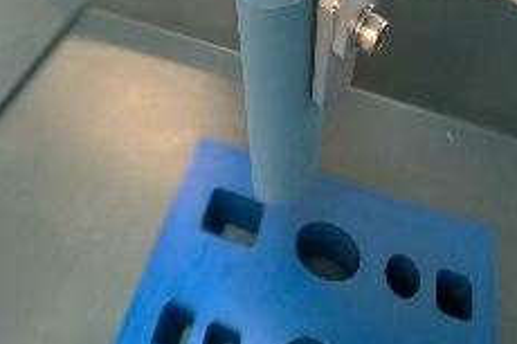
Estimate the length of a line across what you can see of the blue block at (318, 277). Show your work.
Actual size ≈ 23.7 cm
Edge pixels: (142, 277), (495, 277)
Size in the image = 495 - 142 = 353 px
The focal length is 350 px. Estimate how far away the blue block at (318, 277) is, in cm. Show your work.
Depth = focal length · actual size / size in the image = 350 · 23.7 / 353 = 23.5 cm
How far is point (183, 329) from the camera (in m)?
0.26
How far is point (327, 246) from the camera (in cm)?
27.4
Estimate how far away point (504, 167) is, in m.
0.32
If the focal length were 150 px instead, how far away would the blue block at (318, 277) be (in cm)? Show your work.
Depth = focal length · actual size / size in the image = 150 · 23.7 / 353 = 10.1 cm
